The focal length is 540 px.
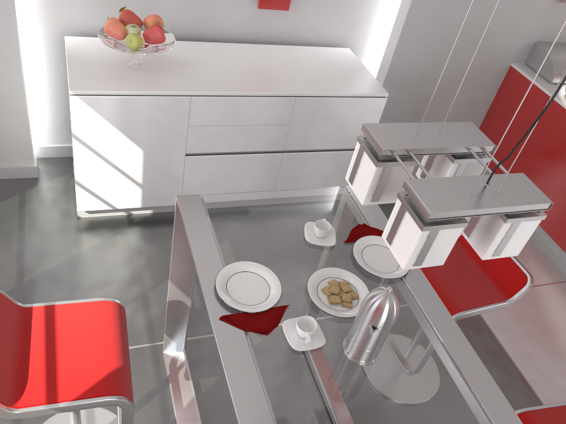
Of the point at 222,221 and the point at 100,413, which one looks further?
the point at 100,413

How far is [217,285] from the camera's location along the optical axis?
5.61 ft

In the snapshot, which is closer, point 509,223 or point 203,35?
point 509,223

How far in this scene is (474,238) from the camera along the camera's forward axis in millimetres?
1187

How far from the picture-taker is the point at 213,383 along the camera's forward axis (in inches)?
102

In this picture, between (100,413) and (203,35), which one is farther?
(203,35)

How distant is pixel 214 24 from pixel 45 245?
166 centimetres

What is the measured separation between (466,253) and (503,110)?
83.4 inches

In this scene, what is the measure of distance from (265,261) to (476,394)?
77 cm

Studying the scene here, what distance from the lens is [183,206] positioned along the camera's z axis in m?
1.98

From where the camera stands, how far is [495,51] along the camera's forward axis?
395cm

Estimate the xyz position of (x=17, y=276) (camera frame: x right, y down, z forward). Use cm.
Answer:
(-139, 33, 283)

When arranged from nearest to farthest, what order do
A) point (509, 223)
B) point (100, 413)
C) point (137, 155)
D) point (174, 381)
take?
point (509, 223) < point (100, 413) < point (174, 381) < point (137, 155)

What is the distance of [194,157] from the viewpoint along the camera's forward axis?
314cm

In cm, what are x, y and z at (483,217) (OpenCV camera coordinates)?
(43, 1, 116)

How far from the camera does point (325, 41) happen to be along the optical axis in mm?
3688

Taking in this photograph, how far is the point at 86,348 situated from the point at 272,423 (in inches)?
28.0

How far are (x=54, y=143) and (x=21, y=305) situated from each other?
6.52 ft

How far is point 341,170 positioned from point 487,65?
1441mm

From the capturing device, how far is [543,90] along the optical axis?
3819mm

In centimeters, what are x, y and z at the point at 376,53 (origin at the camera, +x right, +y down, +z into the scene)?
(67, -113, 389)

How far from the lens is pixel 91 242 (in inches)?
122

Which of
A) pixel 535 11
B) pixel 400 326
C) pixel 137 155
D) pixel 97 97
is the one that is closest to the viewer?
pixel 400 326
